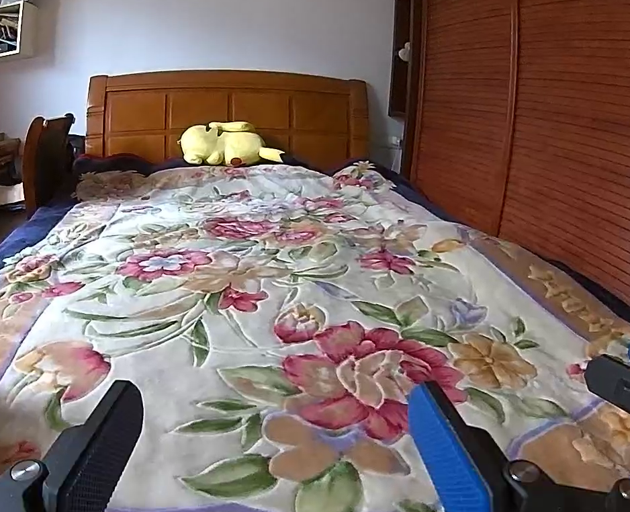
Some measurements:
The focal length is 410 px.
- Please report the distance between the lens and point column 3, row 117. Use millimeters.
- 1596 mm
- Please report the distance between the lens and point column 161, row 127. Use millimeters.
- 1775 mm
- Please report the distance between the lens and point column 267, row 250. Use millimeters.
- 977 mm
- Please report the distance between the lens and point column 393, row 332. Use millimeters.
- 656 mm
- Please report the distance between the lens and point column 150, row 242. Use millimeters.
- 957 mm
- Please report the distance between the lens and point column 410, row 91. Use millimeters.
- 1722 mm
